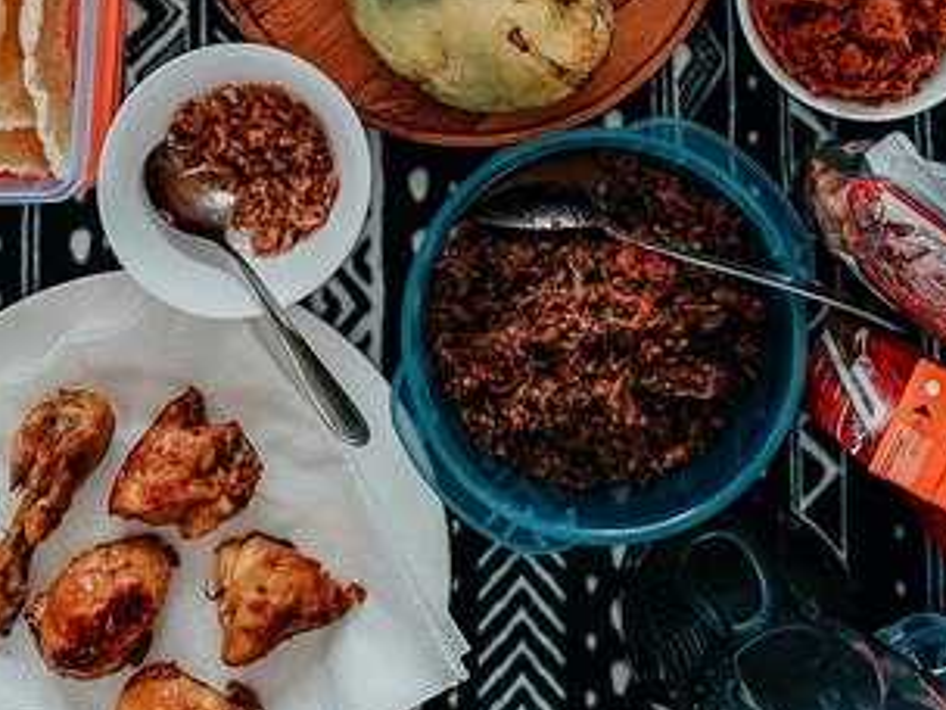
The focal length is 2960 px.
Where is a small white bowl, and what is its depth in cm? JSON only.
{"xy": [203, 260], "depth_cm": 125.2}
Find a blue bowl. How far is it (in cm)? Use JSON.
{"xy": [617, 506], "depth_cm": 124.4}
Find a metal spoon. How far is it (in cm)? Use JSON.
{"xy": [599, 219], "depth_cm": 124.2}
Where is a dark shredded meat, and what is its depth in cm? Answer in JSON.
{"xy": [599, 337], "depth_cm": 123.4}
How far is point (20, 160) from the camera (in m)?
1.218
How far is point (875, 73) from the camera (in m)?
1.257
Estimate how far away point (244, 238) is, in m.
1.251
